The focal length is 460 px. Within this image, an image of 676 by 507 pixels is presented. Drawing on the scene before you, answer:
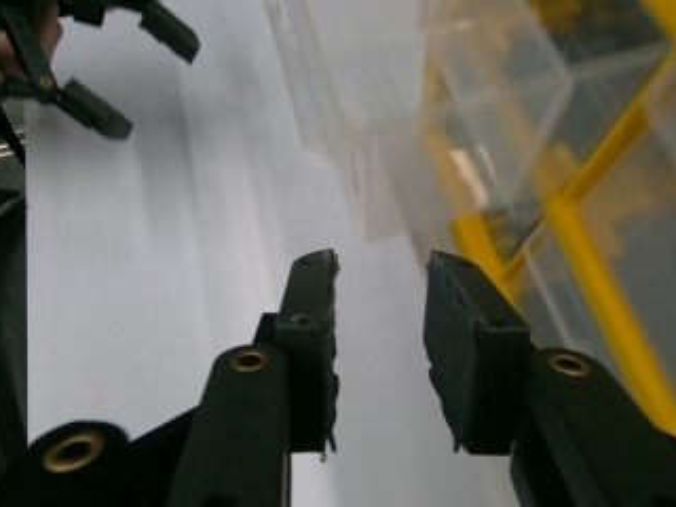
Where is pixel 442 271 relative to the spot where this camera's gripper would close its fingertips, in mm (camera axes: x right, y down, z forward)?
(13, -3, -17)

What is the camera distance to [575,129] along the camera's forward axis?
6.55 inches

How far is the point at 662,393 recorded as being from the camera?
0.171 m

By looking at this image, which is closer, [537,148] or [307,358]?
[307,358]

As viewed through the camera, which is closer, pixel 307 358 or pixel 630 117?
pixel 307 358

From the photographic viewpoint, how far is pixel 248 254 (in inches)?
13.13

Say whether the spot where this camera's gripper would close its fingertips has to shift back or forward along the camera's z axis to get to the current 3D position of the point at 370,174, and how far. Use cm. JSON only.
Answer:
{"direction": "forward", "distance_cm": 4.4}

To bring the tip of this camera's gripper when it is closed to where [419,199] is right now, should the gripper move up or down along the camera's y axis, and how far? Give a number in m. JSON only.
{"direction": "up", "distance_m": 0.028}

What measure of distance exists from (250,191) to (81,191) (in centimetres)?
13.3

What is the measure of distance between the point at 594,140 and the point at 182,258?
0.268 metres

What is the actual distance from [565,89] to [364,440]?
0.220m

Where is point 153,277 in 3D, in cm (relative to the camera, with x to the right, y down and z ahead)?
(-13.2, 1.7, 32.7)

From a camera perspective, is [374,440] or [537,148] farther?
[374,440]

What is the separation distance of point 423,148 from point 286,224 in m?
0.200

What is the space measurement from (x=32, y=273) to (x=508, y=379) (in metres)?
0.354

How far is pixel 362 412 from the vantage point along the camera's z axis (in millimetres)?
285

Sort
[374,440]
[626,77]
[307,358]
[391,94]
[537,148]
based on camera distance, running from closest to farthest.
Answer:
[307,358] < [626,77] < [537,148] < [374,440] < [391,94]

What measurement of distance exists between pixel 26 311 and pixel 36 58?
7.45 inches

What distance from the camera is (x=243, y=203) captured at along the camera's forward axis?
0.351 meters

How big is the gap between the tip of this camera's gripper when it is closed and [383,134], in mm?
51

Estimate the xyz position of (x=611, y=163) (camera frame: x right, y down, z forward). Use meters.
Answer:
(0.108, -0.035, 0.181)

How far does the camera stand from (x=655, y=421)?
0.171m

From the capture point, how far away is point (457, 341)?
0.082m

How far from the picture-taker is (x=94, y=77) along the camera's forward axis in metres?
0.407

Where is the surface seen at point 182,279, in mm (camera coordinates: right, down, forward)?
(-111, 19, 326)

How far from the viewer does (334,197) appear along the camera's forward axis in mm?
351

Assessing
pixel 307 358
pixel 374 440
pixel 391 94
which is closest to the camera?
pixel 307 358
